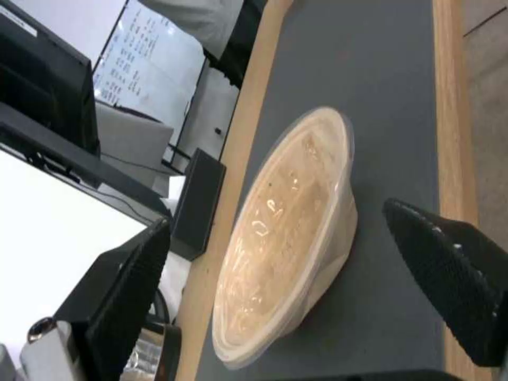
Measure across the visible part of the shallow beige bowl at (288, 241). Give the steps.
Actual span ~ 12.7 cm
Endpoints: (237, 220), (343, 264)
Span in the image = sqrt((343 - 237)**2 + (264 - 220)**2) = 115 px
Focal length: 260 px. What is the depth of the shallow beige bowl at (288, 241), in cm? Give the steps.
Depth = focal length * actual span / span in the image = 260 * 12.7 / 115 = 28.7 cm
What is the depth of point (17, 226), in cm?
56.6
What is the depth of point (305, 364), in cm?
23.9
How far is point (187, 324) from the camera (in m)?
0.587
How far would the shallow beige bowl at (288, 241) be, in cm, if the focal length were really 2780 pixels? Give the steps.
Depth = focal length * actual span / span in the image = 2780 * 12.7 / 115 = 307.0 cm
